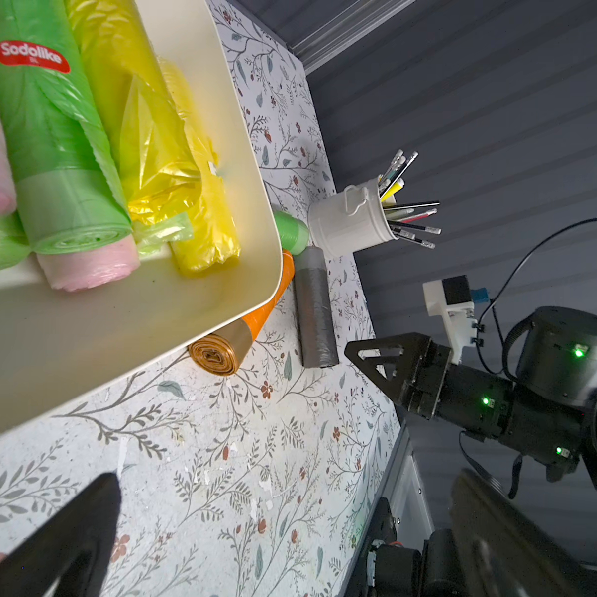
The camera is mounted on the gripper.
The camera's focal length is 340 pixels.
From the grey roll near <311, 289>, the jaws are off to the left as seen in the photo.
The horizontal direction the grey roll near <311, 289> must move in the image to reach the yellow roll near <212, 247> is left.
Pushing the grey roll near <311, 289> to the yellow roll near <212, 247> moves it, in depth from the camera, closer
